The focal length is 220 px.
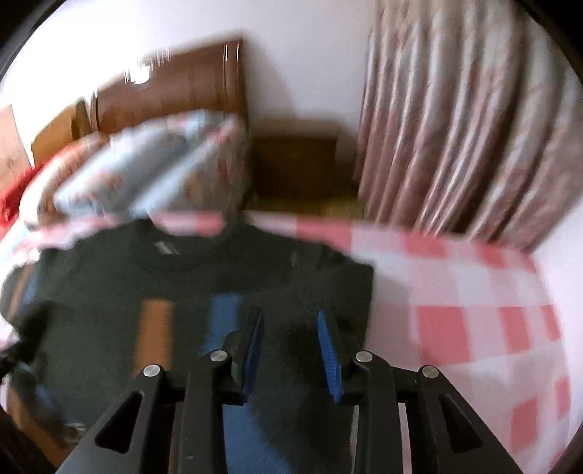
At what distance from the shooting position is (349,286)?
6.33 inches

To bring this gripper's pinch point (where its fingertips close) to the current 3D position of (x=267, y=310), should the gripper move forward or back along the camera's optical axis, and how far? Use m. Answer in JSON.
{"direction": "forward", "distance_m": 0.025}

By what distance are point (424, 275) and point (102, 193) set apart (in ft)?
2.838

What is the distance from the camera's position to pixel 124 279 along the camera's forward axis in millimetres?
177

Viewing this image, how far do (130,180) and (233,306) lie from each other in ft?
2.576

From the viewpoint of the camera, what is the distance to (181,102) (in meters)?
1.105

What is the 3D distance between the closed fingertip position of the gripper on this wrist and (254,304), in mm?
41

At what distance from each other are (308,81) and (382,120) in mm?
633

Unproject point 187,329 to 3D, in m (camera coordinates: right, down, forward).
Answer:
(-0.076, 0.057, 0.146)

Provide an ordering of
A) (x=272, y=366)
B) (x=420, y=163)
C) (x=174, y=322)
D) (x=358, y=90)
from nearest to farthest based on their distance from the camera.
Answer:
(x=272, y=366) < (x=174, y=322) < (x=420, y=163) < (x=358, y=90)

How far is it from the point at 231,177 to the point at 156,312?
102.2cm

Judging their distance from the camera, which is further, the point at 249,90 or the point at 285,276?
the point at 249,90

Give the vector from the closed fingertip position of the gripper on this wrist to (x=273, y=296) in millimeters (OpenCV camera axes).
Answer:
(-13, -4, 34)

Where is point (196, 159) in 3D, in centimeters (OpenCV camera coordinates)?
(-39.2, -39.4, 82.4)

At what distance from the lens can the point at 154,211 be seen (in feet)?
2.009

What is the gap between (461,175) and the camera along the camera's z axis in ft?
0.837

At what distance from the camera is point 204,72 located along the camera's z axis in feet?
3.207

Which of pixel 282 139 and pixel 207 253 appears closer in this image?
pixel 207 253

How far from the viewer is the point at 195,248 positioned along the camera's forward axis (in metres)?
0.202

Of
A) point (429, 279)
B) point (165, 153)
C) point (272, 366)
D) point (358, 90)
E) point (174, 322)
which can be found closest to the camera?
point (272, 366)

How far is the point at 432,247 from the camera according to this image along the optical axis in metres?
0.213

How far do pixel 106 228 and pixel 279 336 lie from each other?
27.5cm

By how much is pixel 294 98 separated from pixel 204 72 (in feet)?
2.010

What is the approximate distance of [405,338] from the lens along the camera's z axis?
6.01 inches

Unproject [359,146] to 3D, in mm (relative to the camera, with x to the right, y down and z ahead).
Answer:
(382, -582, 1087)

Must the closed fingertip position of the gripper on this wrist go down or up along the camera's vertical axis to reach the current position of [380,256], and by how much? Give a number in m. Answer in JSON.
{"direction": "up", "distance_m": 0.033}
